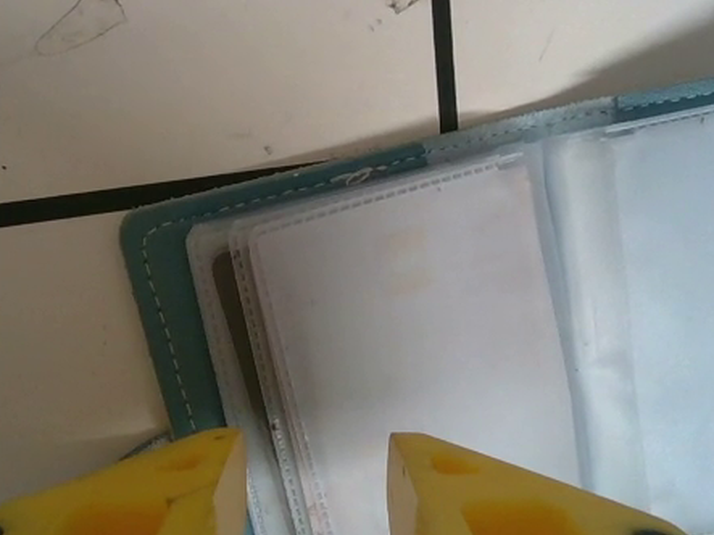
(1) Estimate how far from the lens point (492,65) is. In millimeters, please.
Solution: 126 mm
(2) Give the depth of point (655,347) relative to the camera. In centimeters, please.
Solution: 14.0 cm
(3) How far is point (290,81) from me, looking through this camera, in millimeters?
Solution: 113 mm
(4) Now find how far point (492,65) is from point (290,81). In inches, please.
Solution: 1.6 in
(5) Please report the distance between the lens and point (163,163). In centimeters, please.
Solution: 10.7 cm
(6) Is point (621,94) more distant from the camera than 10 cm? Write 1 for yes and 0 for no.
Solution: 1
